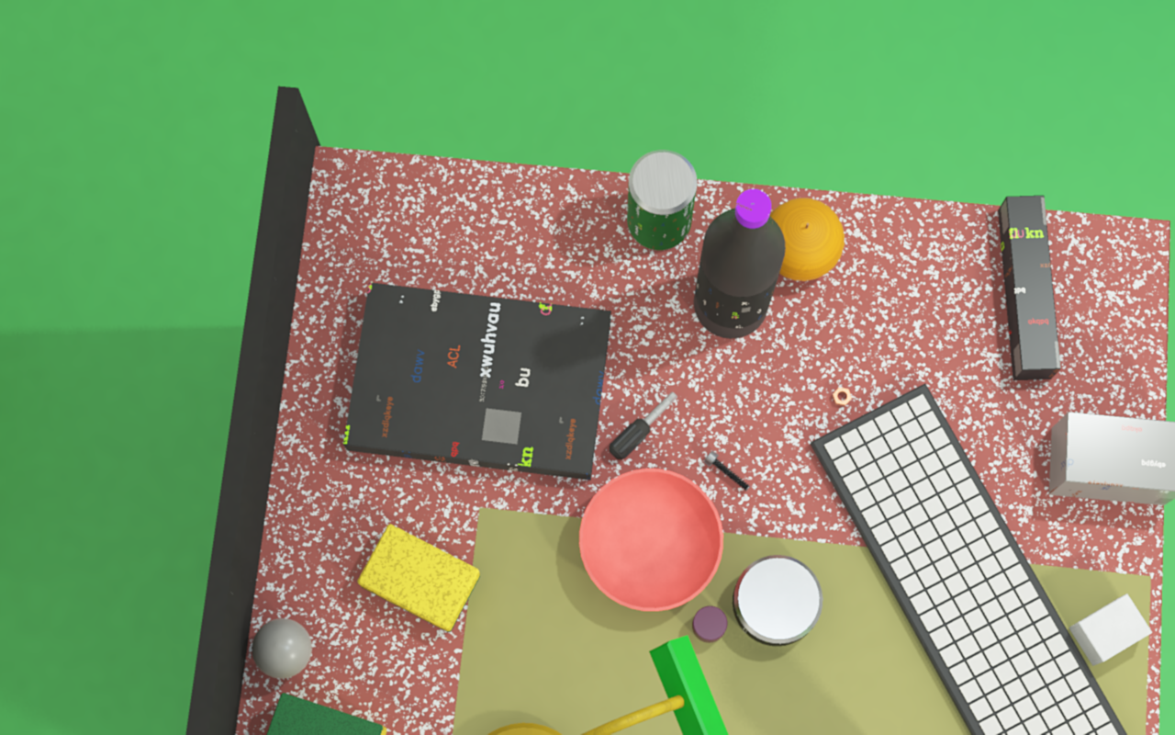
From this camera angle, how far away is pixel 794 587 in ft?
6.157

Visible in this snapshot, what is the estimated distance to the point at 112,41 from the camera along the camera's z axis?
284.4 centimetres

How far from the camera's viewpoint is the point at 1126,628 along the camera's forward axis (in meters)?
1.858

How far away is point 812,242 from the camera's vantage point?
6.302ft

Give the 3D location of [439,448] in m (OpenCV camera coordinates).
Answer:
(-0.145, 0.079, 1.918)

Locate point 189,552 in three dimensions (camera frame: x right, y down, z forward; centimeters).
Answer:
(-54.0, 25.1, 266.0)

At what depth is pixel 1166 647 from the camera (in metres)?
2.621

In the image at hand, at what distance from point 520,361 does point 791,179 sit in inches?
37.61

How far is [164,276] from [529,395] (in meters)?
0.997

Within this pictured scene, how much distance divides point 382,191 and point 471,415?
26.3 centimetres

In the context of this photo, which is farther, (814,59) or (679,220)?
(814,59)

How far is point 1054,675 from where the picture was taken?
1873 millimetres

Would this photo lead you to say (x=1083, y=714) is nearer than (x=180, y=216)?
Yes

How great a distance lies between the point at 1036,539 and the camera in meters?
1.922

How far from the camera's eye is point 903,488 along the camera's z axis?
1.921 meters

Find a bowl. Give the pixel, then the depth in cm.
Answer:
(651, 539), 192.0 cm

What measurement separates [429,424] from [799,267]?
1.296ft

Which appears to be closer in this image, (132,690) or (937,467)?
(937,467)

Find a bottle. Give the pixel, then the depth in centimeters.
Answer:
(739, 267), 177.5 centimeters
